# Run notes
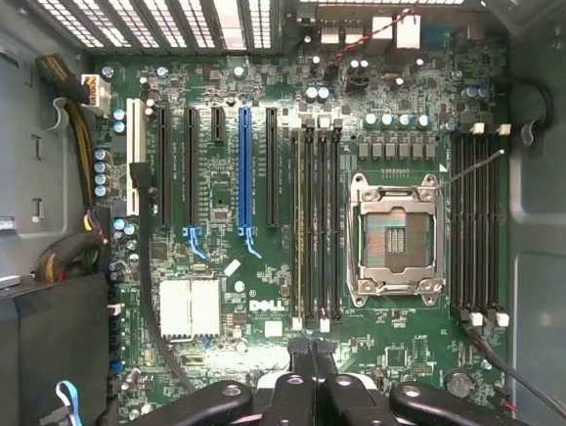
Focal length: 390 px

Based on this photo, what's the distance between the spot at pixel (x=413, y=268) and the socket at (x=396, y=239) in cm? 2.6 cm
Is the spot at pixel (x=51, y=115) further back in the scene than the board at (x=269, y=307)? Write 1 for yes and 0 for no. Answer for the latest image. 0
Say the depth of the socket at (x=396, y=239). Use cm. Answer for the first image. 29.6 cm
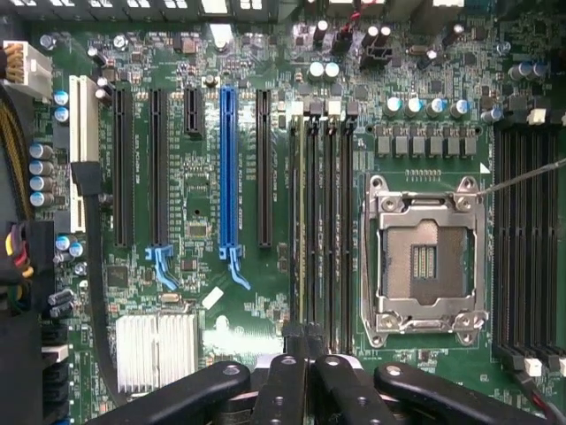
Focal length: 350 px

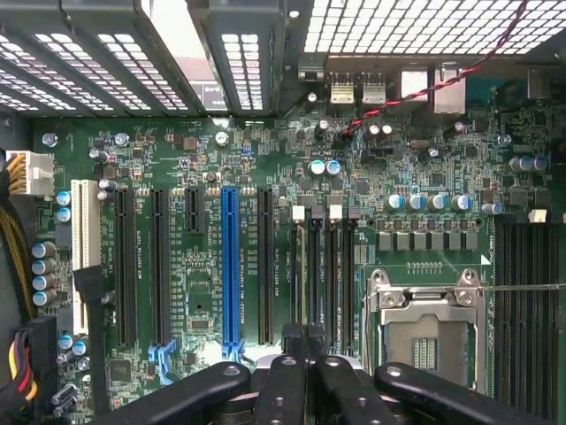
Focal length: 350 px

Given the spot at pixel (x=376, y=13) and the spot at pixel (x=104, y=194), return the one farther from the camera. The spot at pixel (x=104, y=194)
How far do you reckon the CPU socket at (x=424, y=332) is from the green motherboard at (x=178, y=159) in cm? 17.9 cm
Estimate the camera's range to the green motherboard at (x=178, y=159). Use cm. 20.5 cm
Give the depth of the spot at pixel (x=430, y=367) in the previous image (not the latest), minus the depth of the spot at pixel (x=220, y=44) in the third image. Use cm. 9.4 cm
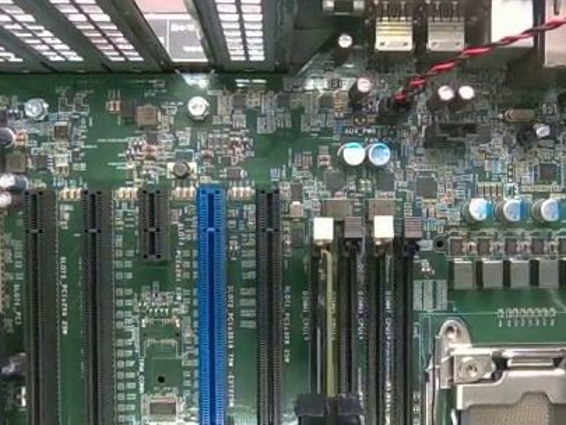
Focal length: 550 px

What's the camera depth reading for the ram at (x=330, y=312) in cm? 19.9 cm
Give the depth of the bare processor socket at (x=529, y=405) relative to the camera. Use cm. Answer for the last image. 19.9 cm
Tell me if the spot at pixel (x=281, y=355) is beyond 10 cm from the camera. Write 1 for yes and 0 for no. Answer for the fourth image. 1
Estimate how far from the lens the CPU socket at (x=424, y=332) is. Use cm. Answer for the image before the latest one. 20.7 cm
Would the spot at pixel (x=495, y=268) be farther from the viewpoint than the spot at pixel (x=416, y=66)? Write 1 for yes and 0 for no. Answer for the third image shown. 1
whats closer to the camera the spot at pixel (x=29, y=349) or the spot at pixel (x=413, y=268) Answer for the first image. The spot at pixel (x=29, y=349)
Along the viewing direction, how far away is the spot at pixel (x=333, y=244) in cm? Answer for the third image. 20.6 cm
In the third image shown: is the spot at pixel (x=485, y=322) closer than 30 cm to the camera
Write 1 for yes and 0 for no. 1
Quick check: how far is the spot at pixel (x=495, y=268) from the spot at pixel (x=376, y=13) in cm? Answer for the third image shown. 16.3 cm
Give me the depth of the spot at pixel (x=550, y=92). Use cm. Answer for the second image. 21.2 cm
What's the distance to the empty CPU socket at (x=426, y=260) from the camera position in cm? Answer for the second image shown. 20.8 cm
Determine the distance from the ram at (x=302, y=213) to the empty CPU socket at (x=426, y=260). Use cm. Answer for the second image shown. 8.0 cm
